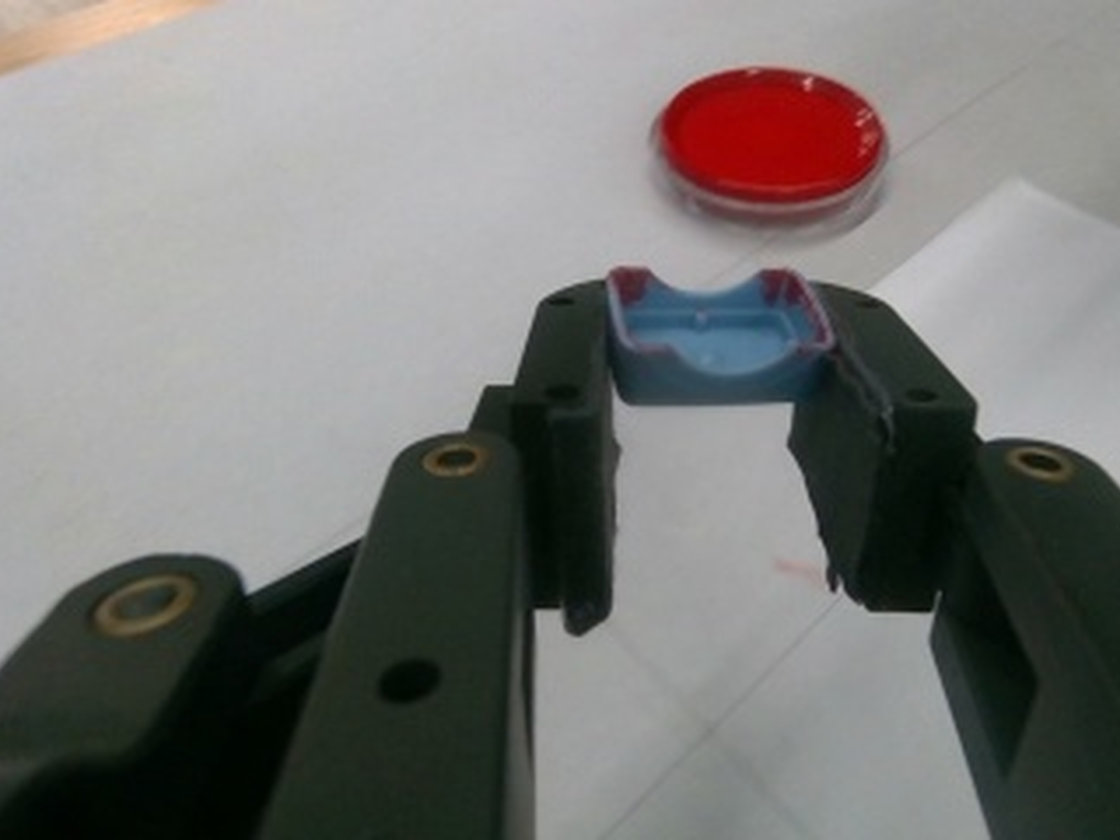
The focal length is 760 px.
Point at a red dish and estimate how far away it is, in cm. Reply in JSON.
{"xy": [768, 138], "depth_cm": 25.8}
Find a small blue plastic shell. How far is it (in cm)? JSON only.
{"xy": [719, 334], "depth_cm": 8.5}
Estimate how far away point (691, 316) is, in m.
0.086
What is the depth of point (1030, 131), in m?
0.280
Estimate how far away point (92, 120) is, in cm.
29.4
